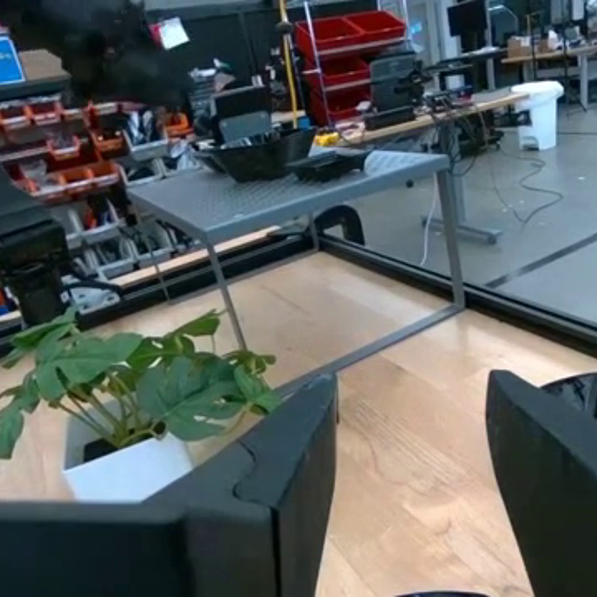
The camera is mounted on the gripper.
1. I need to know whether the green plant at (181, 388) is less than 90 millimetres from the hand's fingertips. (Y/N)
N.
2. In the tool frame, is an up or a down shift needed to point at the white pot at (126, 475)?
To aim directly at the white pot at (126, 475), the end effector must shift, in its own frame, down.
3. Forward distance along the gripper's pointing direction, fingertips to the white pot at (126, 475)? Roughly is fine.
17 centimetres along the approach axis.
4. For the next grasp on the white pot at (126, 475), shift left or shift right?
Easy: left.
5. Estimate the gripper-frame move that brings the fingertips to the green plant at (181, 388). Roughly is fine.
Shift 11 centimetres to the left, 10 centimetres down and 17 centimetres forward.
